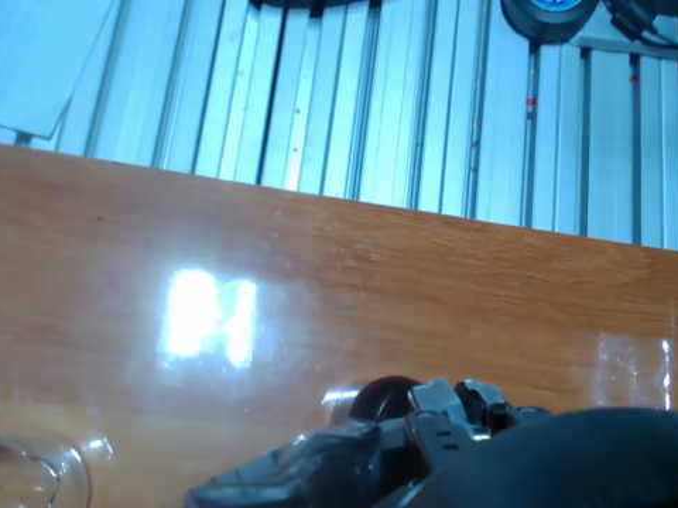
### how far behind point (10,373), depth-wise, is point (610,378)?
roughly 66 mm

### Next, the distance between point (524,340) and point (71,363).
roughly 306 mm

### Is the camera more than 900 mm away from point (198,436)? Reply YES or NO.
NO

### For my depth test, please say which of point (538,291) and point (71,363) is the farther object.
point (538,291)

